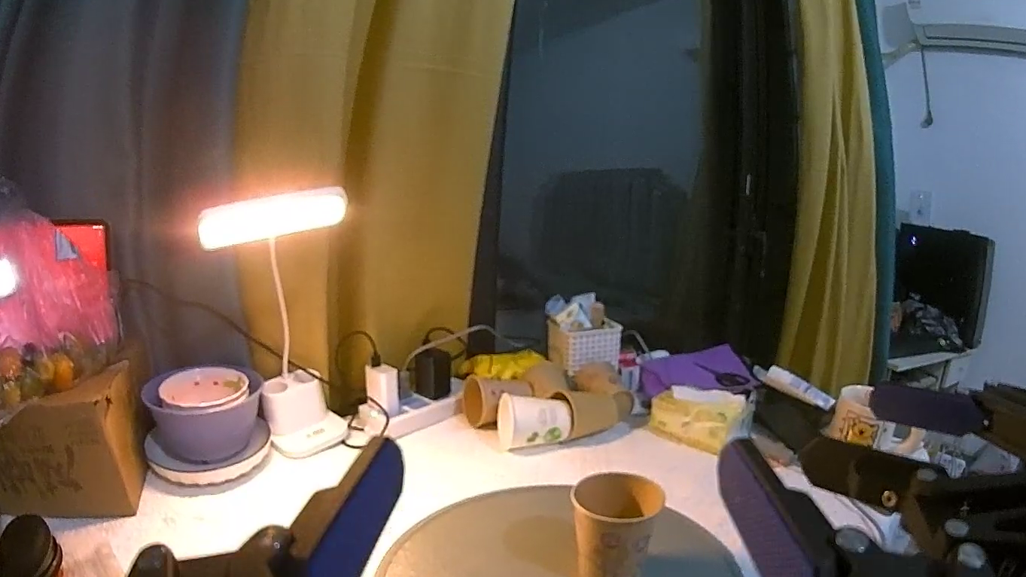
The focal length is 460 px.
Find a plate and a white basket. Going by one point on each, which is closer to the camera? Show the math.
Plate: at (202, 384), depth ≈ 44.2 cm
White basket: at (579, 347), depth ≈ 72.6 cm
Depths: 44.2 < 72.6
Answer: plate
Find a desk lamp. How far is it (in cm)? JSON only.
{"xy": [306, 428], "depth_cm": 53.2}
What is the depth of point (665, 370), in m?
0.778
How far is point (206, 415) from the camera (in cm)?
37.6
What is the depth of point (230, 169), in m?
0.423
